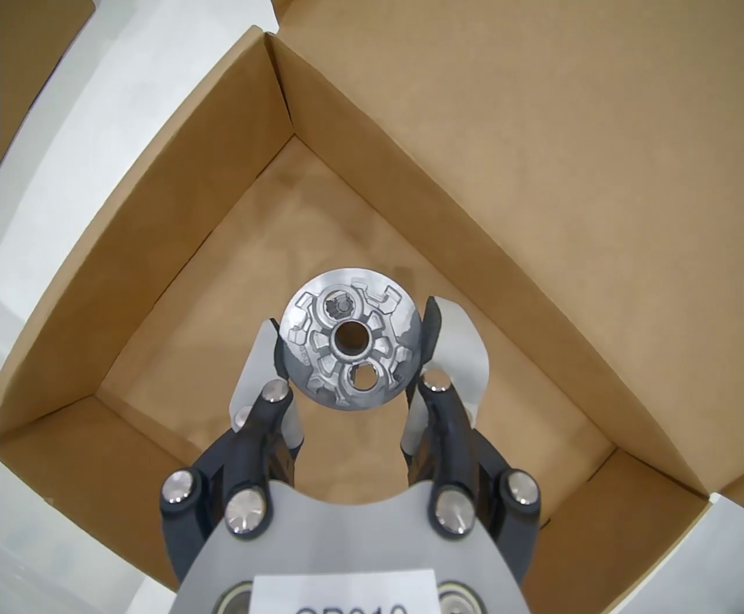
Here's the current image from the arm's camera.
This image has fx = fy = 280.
Width of the round cast-metal disc please. Use cm.
Answer:
5.4 cm.
